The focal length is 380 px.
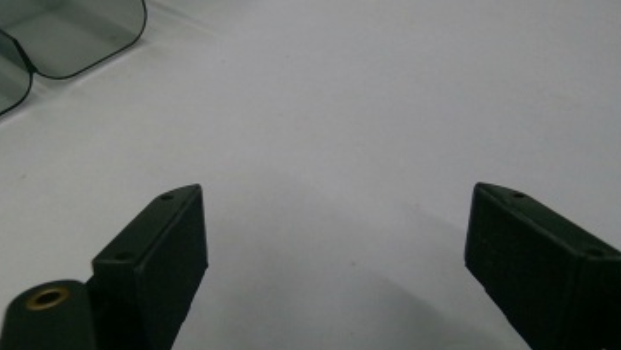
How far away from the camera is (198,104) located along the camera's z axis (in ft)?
0.542

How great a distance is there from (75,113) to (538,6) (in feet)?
0.899

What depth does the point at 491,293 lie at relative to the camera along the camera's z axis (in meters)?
0.086

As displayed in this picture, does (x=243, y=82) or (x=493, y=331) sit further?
(x=243, y=82)

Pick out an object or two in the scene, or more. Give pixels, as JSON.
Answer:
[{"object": "box", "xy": [30, 32]}]

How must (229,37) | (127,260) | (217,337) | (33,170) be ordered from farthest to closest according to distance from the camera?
(229,37)
(33,170)
(217,337)
(127,260)

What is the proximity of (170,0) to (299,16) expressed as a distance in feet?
0.249

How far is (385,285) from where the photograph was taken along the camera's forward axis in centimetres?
11.9

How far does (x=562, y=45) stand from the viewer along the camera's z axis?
0.216 m

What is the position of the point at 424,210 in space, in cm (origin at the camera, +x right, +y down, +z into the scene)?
(4.1, 1.3, 13.7)

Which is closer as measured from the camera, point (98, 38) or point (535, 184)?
point (535, 184)

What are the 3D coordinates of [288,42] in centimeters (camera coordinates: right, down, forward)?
(-1.2, -7.0, 20.0)

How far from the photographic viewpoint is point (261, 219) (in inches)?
5.15

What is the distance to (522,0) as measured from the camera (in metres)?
0.248

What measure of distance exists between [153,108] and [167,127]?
0.56 inches

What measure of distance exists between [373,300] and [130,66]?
0.501 feet

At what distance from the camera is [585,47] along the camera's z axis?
216 millimetres

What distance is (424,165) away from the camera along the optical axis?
0.496ft
